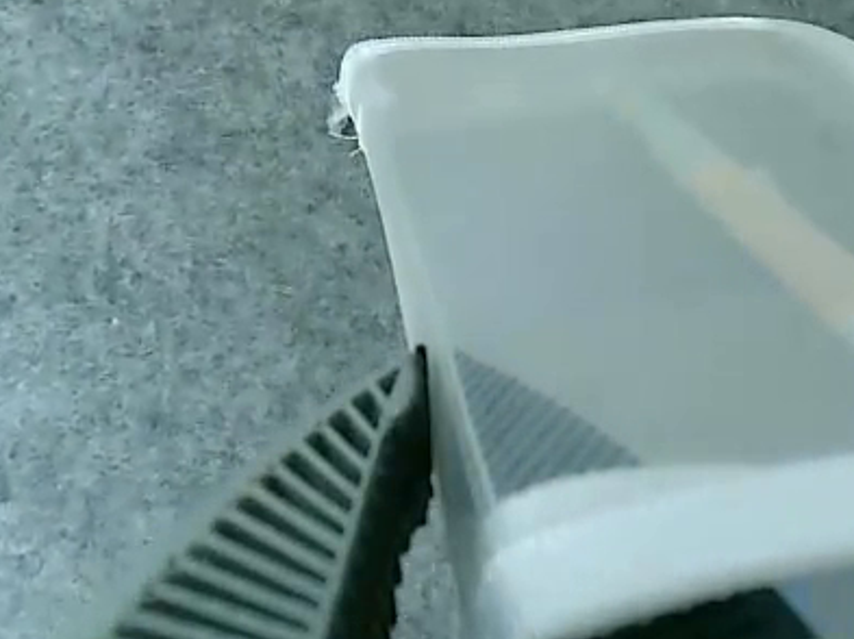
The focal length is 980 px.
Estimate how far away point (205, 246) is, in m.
0.247
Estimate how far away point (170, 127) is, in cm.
25.1
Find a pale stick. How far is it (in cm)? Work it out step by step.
Position in the image: (796, 261)
Edge pixels: (757, 260), (801, 212)
Size in pixels = √((801 - 757)² + (260 - 212)²) = 65 px
Actual size ≈ 1.3 cm
Depth = focal length · actual size / size in pixels = 980 · 1.3 / 65 = 19.6 cm
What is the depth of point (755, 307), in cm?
18.7
